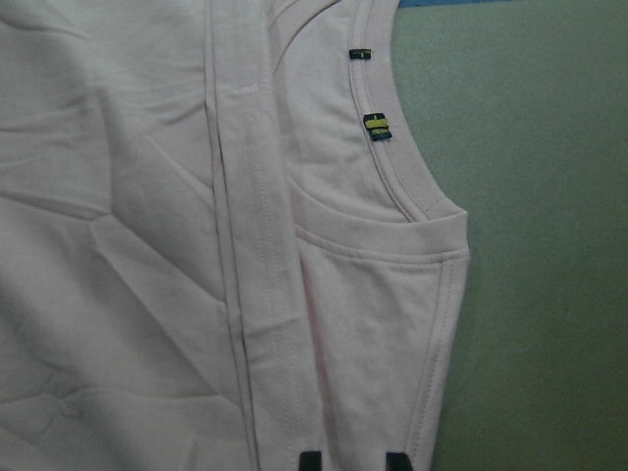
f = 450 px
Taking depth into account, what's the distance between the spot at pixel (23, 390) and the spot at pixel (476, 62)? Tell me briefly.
Best guess: 28 centimeters.
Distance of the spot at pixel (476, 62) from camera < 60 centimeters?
Yes
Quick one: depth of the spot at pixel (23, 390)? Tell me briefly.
Around 20 centimeters.
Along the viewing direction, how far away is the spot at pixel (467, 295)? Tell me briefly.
Depth: 21 centimeters.
